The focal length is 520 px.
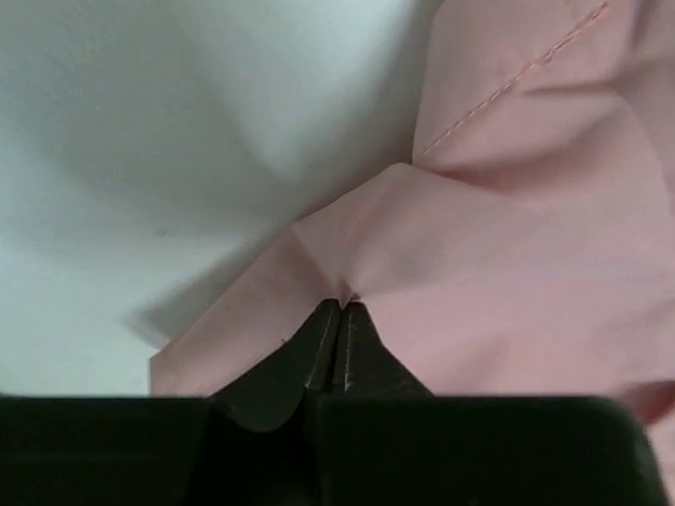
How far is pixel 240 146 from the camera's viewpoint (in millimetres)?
139

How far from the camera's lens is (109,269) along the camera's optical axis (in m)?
0.176

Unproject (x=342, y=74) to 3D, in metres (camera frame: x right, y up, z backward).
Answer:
(0.001, 0.042, -0.123)

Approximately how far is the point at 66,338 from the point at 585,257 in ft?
0.650

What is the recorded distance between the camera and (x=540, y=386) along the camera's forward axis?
0.248 metres

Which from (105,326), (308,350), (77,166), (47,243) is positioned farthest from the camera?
(105,326)

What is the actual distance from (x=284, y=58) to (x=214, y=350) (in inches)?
4.50

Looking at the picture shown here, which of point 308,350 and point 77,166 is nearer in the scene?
point 308,350

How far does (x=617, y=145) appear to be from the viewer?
5.79 inches

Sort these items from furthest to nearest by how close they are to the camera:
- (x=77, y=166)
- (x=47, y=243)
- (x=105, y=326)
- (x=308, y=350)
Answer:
(x=105, y=326)
(x=47, y=243)
(x=77, y=166)
(x=308, y=350)

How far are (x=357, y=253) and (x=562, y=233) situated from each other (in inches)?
2.70

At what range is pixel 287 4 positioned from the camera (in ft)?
0.357

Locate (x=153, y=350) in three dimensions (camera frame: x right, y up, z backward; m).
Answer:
(-0.076, -0.040, -0.218)

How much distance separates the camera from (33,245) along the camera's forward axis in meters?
0.165

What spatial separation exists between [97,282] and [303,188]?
83 mm

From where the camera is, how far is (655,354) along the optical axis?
0.241 meters

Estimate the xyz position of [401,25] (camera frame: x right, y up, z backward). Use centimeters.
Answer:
(1.4, 5.1, -11.6)

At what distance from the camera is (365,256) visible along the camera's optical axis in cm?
16.1

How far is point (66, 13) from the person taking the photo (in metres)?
0.109

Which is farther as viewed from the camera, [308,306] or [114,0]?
[308,306]

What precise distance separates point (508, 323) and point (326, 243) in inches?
3.64

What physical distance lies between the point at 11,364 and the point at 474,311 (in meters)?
0.190

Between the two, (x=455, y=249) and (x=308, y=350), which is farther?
(x=455, y=249)
